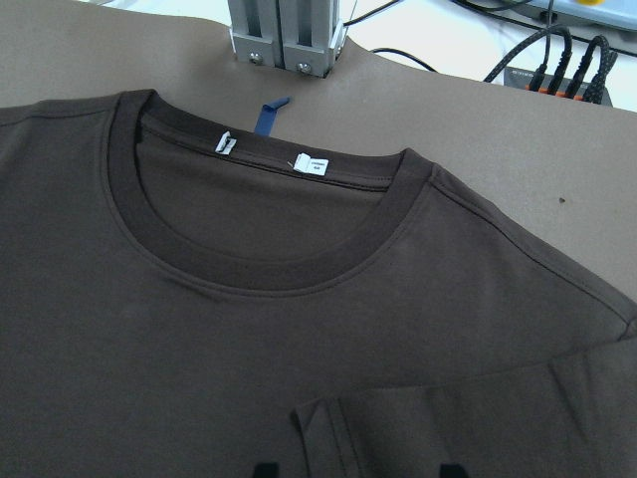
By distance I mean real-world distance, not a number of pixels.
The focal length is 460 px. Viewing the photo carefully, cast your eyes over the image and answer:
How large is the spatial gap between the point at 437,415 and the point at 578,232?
0.135m

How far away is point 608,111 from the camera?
0.300 m

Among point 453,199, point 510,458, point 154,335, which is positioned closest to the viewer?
point 510,458

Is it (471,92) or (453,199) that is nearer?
(453,199)

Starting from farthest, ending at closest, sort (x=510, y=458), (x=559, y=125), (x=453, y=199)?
(x=559, y=125)
(x=453, y=199)
(x=510, y=458)

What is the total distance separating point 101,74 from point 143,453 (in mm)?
239

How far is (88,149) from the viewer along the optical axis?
28.4 cm

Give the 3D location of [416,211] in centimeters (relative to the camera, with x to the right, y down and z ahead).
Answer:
(5.6, -1.5, 26.8)

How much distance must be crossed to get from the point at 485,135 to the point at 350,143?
0.085 m

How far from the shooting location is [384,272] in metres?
0.253

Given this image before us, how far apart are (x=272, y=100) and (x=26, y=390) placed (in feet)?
0.700

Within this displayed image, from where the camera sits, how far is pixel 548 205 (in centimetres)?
27.1

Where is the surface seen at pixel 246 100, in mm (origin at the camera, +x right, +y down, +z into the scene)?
(-48, -89, 300)

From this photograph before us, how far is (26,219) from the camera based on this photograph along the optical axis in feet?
0.866

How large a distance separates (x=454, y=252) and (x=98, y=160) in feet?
0.718

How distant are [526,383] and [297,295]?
0.405ft

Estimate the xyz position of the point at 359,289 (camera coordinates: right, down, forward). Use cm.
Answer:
(2.2, 2.8, 24.9)

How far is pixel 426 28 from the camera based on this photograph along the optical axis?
47.1 cm

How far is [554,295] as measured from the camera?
0.248 meters

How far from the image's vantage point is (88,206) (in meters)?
0.268

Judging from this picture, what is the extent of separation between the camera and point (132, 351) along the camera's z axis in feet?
0.769

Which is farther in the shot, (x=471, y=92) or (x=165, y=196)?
(x=471, y=92)

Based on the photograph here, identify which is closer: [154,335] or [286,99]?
[154,335]
